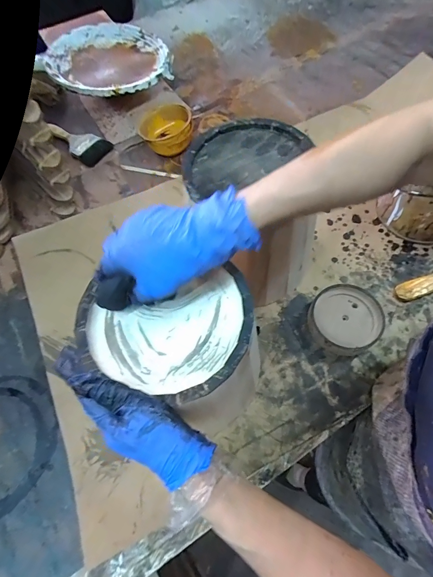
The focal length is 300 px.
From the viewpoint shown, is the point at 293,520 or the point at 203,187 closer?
the point at 293,520

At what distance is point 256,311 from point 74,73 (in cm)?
72.8

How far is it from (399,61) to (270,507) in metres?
1.012

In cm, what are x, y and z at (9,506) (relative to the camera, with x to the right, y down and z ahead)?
(-27.4, 28.8, 40.2)

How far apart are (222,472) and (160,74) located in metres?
0.837

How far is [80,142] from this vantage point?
27.35 inches

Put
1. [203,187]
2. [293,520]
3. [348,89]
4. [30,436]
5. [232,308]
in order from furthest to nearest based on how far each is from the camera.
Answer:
[348,89]
[30,436]
[203,187]
[232,308]
[293,520]

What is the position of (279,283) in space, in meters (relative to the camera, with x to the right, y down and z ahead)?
(0.102, -0.009, 0.493)

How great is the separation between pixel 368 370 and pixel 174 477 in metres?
0.351

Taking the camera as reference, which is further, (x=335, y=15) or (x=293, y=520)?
(x=335, y=15)

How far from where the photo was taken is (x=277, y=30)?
0.875m

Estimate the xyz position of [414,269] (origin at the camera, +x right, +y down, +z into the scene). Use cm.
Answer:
(34.3, -3.3, 52.7)

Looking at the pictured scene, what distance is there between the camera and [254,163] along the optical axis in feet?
1.334

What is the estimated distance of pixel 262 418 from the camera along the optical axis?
443mm

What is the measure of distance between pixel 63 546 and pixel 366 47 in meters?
1.212

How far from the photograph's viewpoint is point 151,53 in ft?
2.573

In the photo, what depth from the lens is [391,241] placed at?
21.94 inches

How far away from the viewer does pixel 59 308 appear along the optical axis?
52.9cm

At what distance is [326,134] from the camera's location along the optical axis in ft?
2.266

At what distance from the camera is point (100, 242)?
58.6 cm

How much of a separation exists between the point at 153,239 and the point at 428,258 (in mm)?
515

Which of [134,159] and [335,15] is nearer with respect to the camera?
[134,159]

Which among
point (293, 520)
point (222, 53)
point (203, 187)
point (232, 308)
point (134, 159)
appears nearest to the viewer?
point (293, 520)
